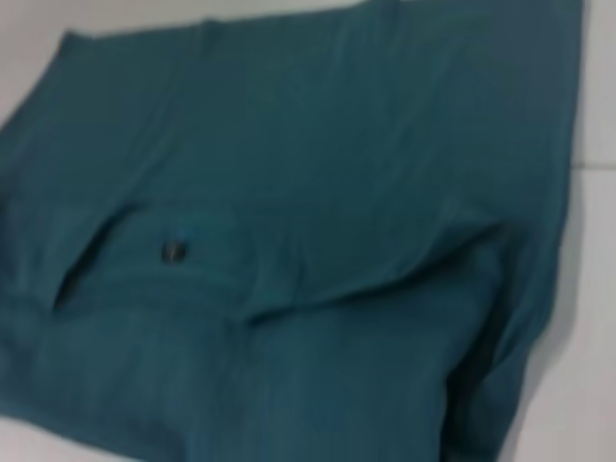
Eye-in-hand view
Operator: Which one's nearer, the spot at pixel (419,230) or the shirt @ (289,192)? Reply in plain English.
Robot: In the depth comparison of the spot at pixel (419,230) and the shirt @ (289,192), the closer one is the spot at pixel (419,230).
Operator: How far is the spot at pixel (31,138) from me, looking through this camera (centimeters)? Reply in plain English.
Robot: The depth of the spot at pixel (31,138) is 58.7 centimeters.
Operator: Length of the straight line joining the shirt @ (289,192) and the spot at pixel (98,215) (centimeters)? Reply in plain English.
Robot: The shirt @ (289,192) and the spot at pixel (98,215) sit about 16.5 centimeters from each other.
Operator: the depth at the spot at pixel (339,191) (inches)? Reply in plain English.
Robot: The spot at pixel (339,191) is at a depth of 16.7 inches.
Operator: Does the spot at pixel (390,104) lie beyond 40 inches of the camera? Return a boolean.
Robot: False
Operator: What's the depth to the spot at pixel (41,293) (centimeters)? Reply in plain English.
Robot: The distance from the camera to the spot at pixel (41,293) is 44.1 centimeters.
